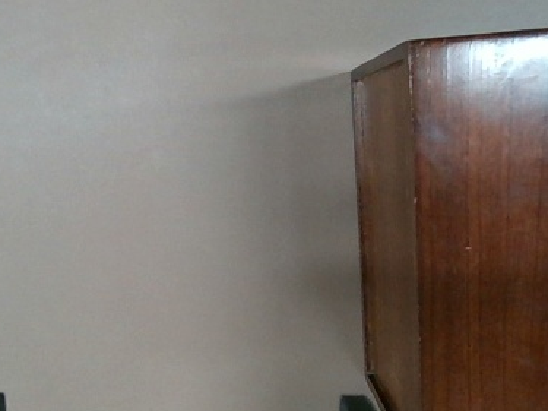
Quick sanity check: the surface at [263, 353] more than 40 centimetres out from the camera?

Yes

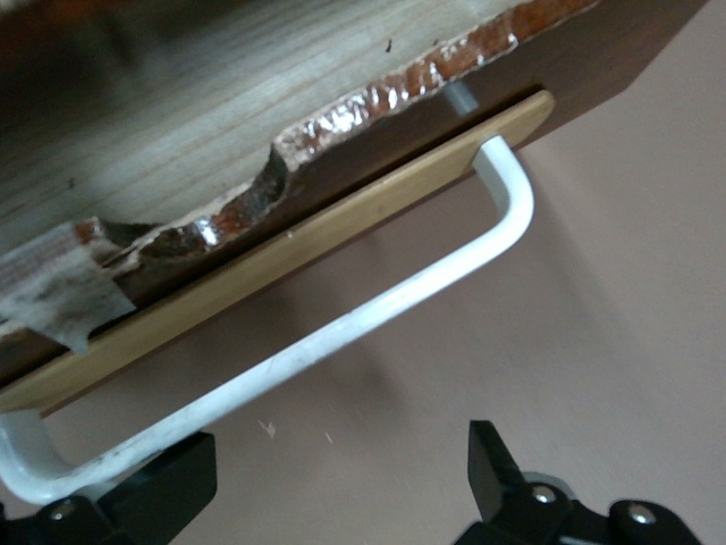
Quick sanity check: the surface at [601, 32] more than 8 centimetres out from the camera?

Yes

